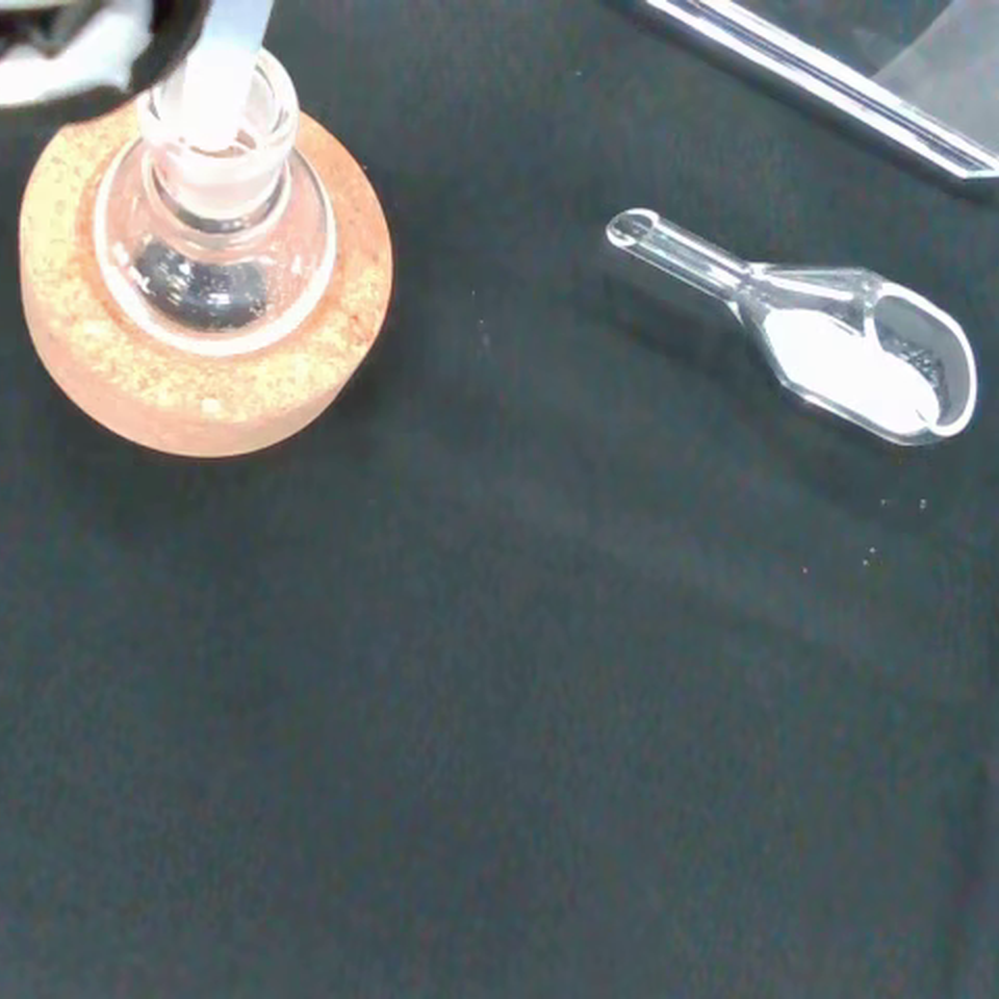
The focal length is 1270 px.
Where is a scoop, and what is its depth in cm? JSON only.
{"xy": [850, 342], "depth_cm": 33.3}
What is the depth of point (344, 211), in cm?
28.0
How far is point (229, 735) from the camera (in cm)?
27.6
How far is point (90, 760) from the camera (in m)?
0.27
